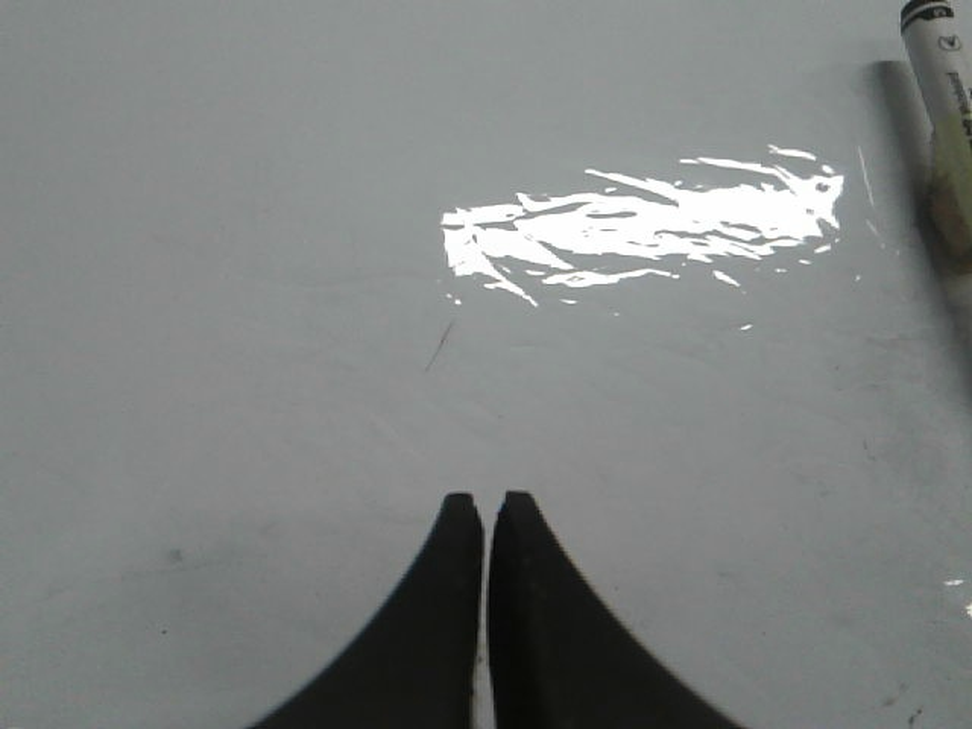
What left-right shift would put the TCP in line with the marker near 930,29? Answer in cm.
right: 14.3
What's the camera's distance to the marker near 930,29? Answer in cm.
23.9
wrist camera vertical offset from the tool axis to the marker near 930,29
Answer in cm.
up: 7.8
